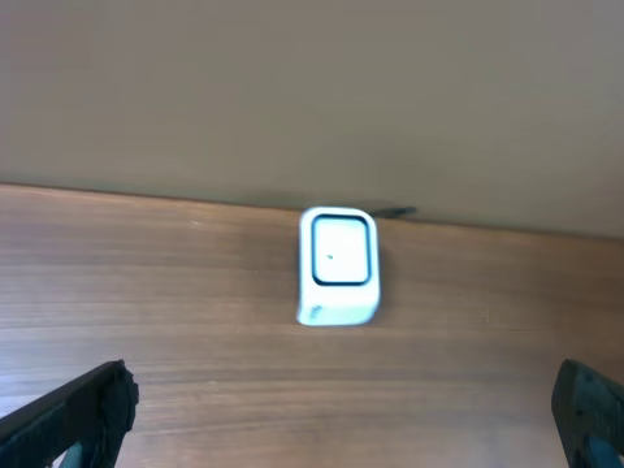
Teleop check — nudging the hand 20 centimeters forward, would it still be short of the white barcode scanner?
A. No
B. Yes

B. Yes

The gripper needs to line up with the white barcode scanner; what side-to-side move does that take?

0.6 centimeters left.

